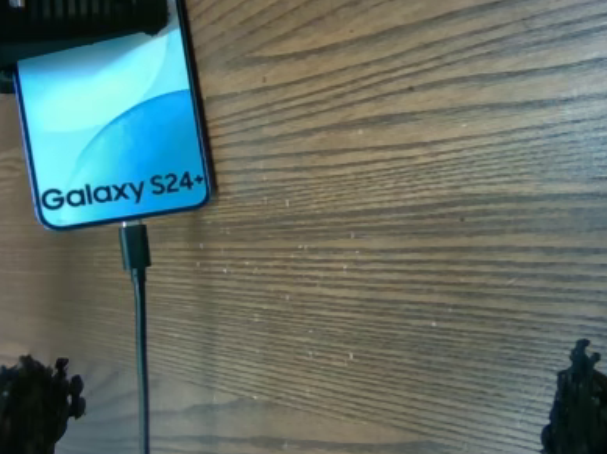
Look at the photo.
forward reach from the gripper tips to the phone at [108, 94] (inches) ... 5.8
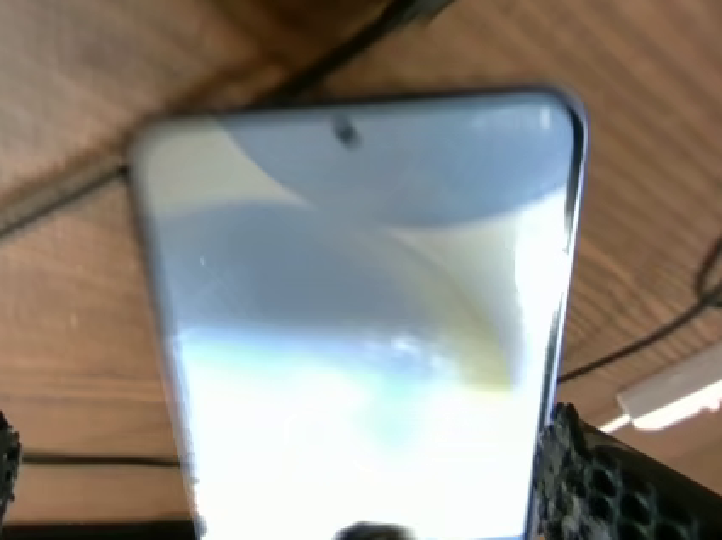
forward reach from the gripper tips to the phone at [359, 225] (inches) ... 0.6
